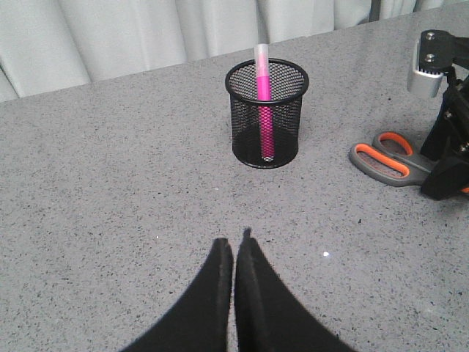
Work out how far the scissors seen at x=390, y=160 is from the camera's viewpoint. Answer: 0.407 metres
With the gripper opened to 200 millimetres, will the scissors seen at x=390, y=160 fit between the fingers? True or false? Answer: true
